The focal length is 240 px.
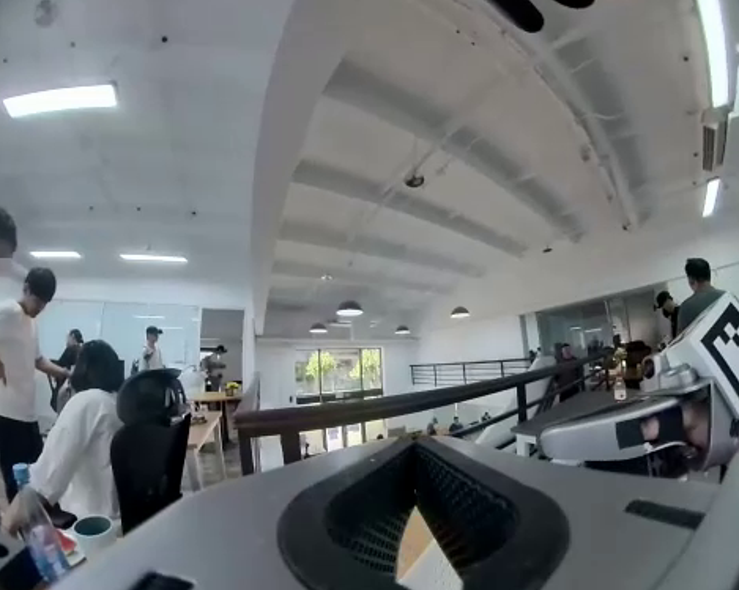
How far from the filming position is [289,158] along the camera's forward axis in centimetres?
113.5

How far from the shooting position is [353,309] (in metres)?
4.319

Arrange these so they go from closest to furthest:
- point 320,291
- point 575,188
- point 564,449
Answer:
point 564,449, point 575,188, point 320,291

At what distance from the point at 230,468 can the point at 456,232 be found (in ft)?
16.427

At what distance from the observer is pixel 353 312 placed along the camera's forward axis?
4.351m

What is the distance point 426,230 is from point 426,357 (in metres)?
3.663

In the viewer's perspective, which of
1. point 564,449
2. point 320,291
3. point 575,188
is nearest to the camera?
point 564,449

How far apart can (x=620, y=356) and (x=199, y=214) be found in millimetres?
6731

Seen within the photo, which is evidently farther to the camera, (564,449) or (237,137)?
(237,137)

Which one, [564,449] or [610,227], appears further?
[610,227]

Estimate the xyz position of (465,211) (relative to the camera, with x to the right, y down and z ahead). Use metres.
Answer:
(1.687, -1.551, 3.995)

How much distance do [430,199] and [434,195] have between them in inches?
3.66

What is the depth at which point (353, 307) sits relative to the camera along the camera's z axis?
4334 mm

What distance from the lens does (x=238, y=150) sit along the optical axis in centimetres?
265.2

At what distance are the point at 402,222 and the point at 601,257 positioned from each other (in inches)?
168.25

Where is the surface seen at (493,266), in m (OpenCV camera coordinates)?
(3.313, -0.831, 5.852)

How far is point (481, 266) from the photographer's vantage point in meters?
6.174

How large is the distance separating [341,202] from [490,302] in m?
4.441

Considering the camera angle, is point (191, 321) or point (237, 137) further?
point (191, 321)

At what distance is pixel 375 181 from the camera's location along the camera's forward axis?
135.44 inches

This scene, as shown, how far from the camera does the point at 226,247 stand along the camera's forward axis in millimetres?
4752

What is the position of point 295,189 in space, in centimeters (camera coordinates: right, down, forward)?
(-112.0, -157.0, 345.2)

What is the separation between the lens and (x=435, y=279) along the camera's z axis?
247.28 inches
